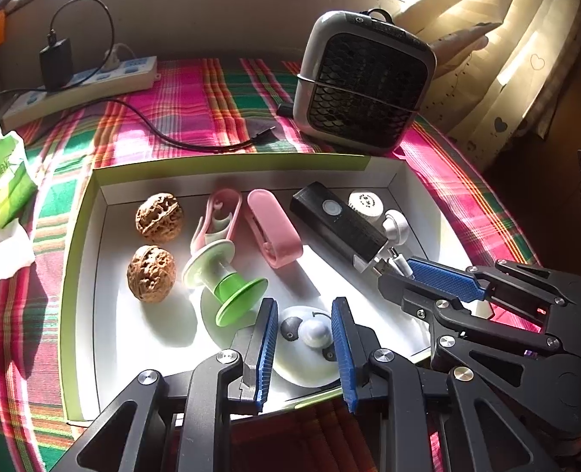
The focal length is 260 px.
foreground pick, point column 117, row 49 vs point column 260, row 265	point column 260, row 265
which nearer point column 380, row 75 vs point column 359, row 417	point column 359, row 417
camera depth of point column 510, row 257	0.224 m
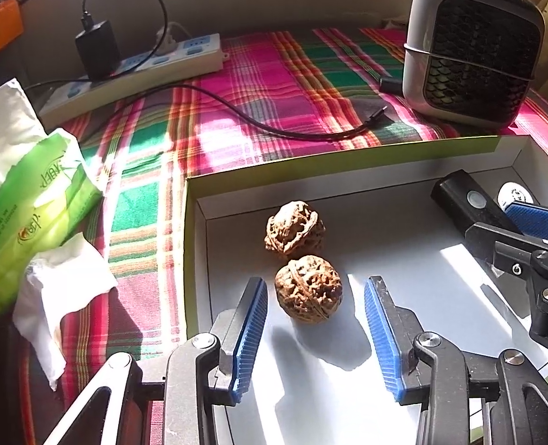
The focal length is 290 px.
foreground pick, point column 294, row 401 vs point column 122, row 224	point column 294, row 401
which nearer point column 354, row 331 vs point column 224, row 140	point column 354, row 331
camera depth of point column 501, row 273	0.124 m
